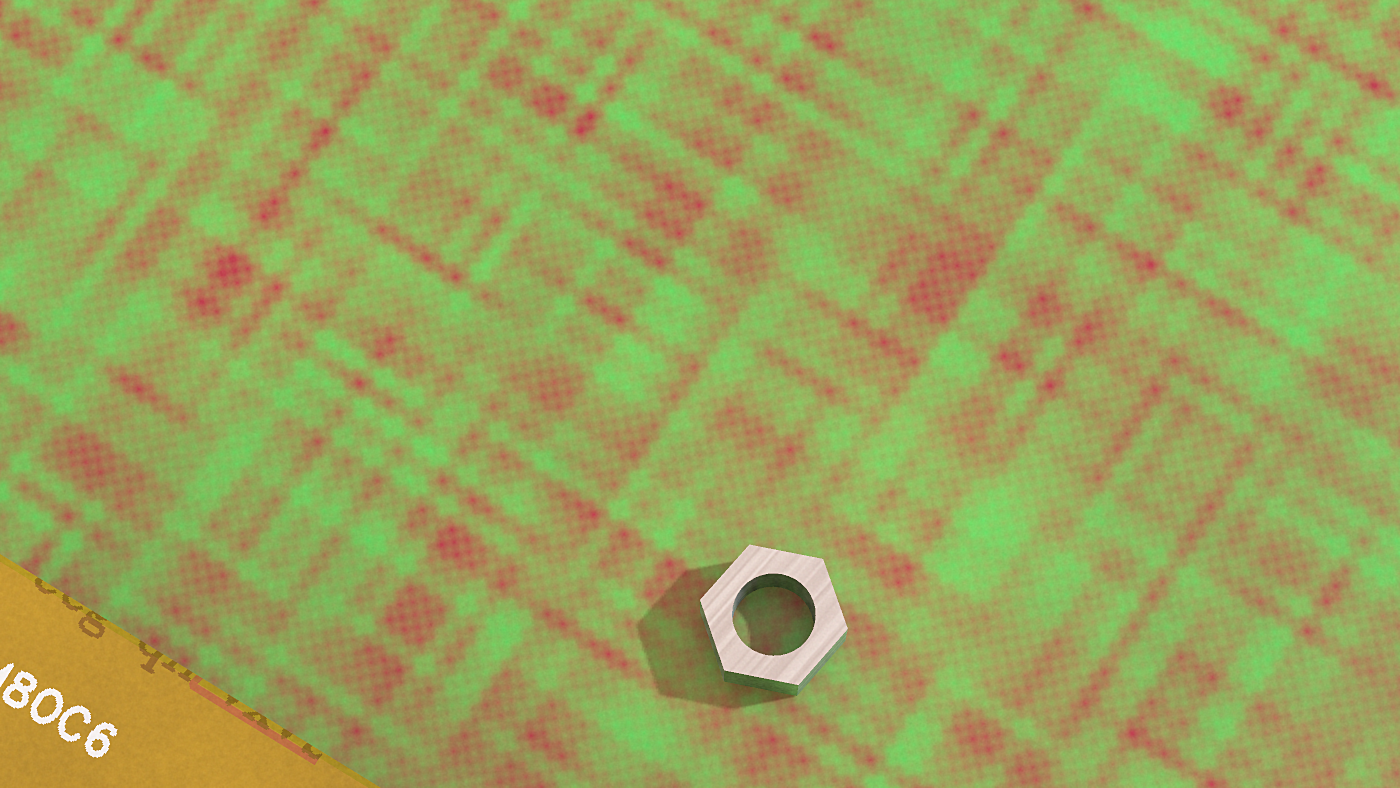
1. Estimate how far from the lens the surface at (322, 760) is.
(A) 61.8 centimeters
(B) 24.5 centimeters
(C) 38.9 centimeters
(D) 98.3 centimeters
(C)
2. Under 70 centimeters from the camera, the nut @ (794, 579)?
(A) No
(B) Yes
(B)
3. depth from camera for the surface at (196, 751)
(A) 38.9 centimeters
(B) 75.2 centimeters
(A)
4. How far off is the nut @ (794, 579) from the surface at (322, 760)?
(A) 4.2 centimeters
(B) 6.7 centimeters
(B)
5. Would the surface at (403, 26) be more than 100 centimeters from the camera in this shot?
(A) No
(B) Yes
(A)
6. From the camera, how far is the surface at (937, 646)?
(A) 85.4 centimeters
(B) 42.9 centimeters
(B)
